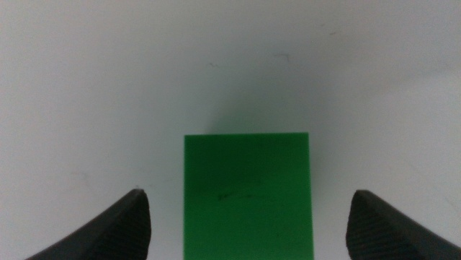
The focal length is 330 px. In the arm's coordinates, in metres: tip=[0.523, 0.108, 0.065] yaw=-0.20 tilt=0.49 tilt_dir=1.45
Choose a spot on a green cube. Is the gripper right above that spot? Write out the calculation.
Green cube: at (248, 195)
Spot straight below the gripper: (248, 212)
Offset right in the picture ≈ 0.000 m
Offset up in the picture ≈ 0.007 m
Picture right, in the arm's axes = (cos(yaw), sin(yaw)) = (cos(-0.20), sin(-0.20)) = (0.980, -0.199)
Picture up, in the arm's axes = (-sin(yaw), cos(yaw)) = (0.199, 0.980)
Move = offset right × picture right + offset up × picture up = 0.000 × (0.980, -0.199) + 0.007 × (0.199, 0.980) = (0.001, 0.007) m
Target = tip + move = (0.523, 0.108) + (0.001, 0.007) = (0.524, 0.115) m
Distance to move = √(0.001² + 0.007²) = 0.007 m
Lined up (within 0.02 m)? 0.007 < 0.02, so yes
